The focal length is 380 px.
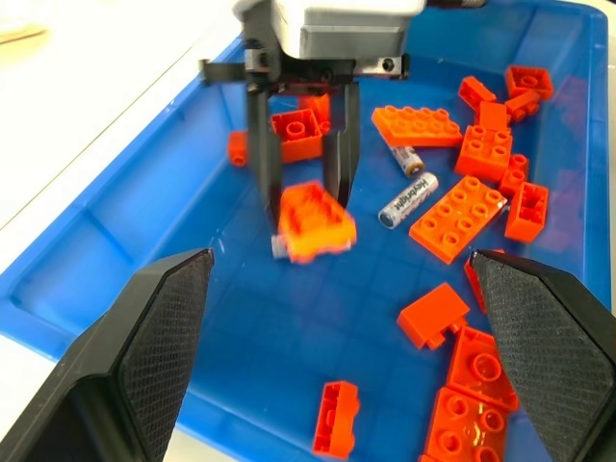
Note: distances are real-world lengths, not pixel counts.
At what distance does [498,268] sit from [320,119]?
0.644 feet

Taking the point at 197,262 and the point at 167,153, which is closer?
the point at 197,262

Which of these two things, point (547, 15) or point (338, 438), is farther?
point (547, 15)

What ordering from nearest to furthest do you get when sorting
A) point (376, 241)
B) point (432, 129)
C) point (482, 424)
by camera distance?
point (482, 424)
point (376, 241)
point (432, 129)

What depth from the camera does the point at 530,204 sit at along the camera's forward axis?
0.216 metres

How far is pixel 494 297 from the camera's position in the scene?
9.2 cm

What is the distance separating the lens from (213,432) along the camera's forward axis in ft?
0.401

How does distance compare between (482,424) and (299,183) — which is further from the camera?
(299,183)

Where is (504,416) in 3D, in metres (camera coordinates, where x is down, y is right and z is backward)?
(0.076, 0.083, -0.157)

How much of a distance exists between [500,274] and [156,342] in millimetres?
75

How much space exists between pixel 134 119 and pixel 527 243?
287 millimetres

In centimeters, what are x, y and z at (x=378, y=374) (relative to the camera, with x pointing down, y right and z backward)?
(6.6, 3.4, -17.7)

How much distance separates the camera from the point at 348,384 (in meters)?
0.162

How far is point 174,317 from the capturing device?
0.074 metres

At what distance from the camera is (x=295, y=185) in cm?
24.7

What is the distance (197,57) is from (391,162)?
0.212m

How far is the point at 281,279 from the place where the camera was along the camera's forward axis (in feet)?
0.687

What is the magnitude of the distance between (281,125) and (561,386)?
222mm

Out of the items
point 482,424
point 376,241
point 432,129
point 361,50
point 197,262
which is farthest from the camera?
point 432,129

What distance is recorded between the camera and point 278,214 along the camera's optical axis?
19.3 centimetres

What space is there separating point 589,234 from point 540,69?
0.202 meters

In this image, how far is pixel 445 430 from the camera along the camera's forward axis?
15.5 centimetres

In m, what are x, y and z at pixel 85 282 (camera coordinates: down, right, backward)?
(0.023, -0.106, -0.181)
